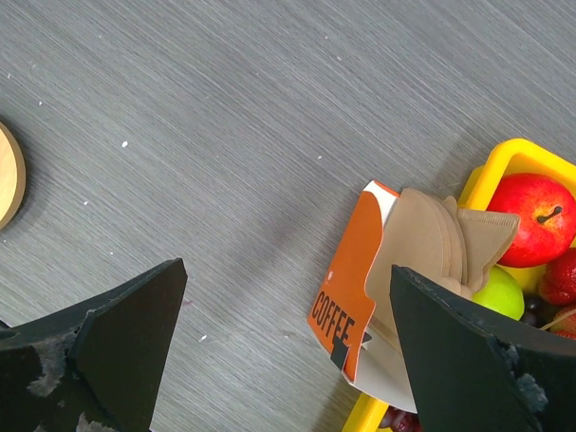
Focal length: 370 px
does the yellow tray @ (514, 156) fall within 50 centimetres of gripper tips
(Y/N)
Y
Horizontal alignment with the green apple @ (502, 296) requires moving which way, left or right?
right
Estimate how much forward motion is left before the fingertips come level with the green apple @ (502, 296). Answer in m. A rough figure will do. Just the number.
0.06
